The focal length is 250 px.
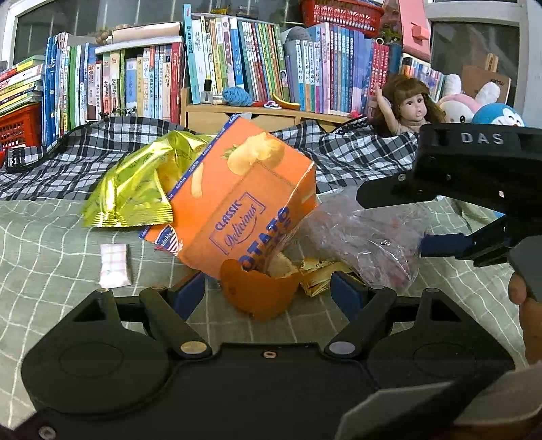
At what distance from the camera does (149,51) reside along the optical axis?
1.380 feet

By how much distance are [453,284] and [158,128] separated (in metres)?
0.567

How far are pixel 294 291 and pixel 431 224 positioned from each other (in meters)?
0.255

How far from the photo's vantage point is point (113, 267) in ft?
0.578

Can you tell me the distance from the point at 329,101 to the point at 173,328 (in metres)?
0.604

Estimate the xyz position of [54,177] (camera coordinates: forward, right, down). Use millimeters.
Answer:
(318, -376, -63)

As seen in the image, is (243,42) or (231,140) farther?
(243,42)

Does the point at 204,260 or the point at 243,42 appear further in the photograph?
the point at 243,42

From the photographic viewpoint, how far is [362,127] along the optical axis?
542 millimetres

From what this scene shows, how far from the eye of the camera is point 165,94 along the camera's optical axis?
46.9 centimetres

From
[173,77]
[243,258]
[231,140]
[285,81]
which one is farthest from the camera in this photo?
[285,81]

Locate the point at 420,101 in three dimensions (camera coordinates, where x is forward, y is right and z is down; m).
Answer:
(0.446, 0.333, -0.249)

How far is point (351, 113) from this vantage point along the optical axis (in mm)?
559

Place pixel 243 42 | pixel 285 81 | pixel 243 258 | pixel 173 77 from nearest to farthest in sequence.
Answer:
1. pixel 243 258
2. pixel 173 77
3. pixel 243 42
4. pixel 285 81

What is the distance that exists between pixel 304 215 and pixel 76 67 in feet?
1.934

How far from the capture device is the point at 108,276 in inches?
6.71

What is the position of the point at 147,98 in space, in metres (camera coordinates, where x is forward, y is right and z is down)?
(0.477, -0.273, -0.258)

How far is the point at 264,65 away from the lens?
52.6cm

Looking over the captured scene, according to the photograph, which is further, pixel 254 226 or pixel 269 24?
pixel 269 24

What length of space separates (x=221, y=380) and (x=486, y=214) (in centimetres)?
47.4

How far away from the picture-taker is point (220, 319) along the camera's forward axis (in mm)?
165

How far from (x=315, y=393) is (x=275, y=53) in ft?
2.070

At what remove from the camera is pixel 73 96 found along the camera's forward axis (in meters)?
0.401
